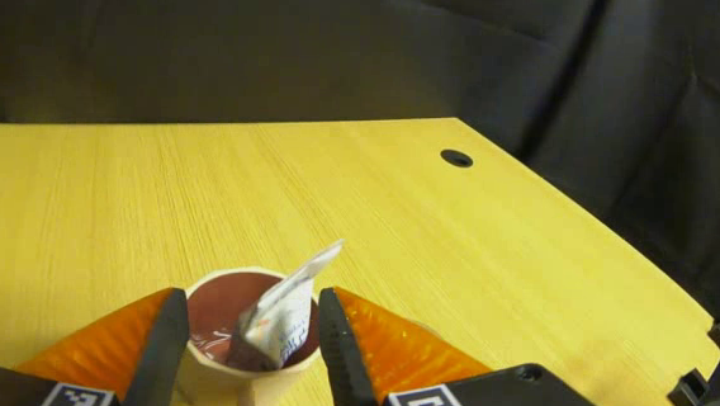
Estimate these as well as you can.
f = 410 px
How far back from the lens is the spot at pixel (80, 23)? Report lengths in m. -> Approx. 0.298 m.
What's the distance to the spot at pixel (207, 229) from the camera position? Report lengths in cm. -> Approx. 35.6 cm.
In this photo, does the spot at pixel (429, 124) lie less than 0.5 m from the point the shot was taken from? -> Nope.
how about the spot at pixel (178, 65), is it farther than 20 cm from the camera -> Yep.
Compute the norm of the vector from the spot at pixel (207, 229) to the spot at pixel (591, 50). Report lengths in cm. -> Approx. 84.6 cm.
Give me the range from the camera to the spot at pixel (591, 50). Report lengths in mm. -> Approx. 730 mm.
